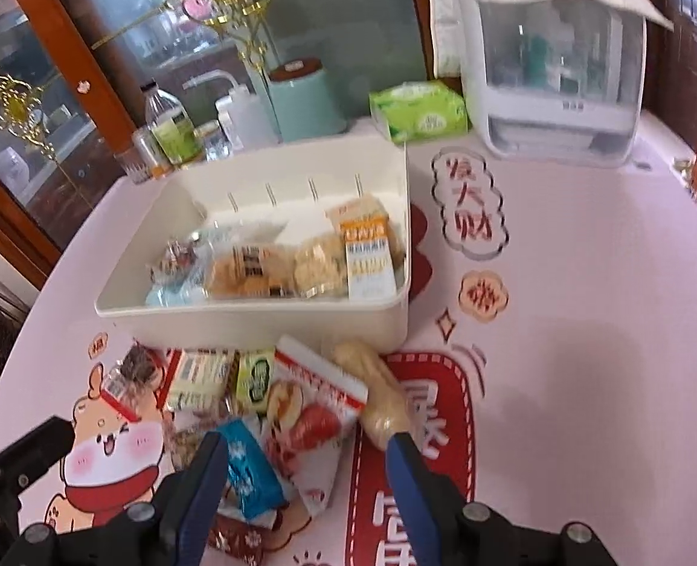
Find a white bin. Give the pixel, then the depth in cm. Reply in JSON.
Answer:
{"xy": [246, 327], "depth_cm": 30.3}

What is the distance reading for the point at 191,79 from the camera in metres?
0.604

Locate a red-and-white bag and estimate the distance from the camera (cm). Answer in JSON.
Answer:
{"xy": [312, 406], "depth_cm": 23.1}

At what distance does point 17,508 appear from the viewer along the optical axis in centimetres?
6.9

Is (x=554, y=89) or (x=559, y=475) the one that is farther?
(x=554, y=89)

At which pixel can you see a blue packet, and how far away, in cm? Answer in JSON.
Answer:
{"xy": [252, 472], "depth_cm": 24.2}

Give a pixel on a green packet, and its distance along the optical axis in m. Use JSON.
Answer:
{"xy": [255, 382], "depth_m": 0.310}

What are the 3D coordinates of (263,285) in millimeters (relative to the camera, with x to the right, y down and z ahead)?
(-76, 1, 326)

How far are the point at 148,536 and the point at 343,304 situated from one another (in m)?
0.208

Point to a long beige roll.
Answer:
[375,394]

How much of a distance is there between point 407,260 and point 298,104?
1.294ft

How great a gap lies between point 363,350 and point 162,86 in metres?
0.685

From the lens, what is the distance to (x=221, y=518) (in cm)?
23.2

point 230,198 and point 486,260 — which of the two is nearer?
point 486,260

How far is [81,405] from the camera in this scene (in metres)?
0.349

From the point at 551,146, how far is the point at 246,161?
425 millimetres

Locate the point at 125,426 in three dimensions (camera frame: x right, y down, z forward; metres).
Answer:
(-0.238, 0.148, 0.320)

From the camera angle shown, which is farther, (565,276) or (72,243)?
(72,243)

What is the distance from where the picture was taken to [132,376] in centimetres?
34.0

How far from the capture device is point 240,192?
19.19 inches

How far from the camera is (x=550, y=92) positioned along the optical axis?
1.251 ft

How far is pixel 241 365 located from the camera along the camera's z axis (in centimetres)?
32.7
